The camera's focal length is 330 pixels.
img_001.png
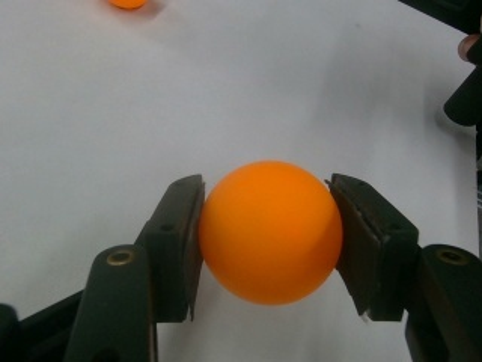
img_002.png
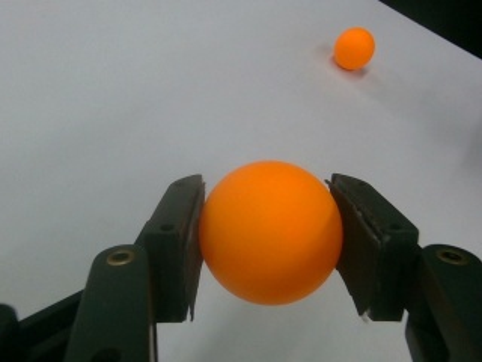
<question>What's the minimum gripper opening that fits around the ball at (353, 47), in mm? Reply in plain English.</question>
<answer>My estimate is 39 mm.</answer>
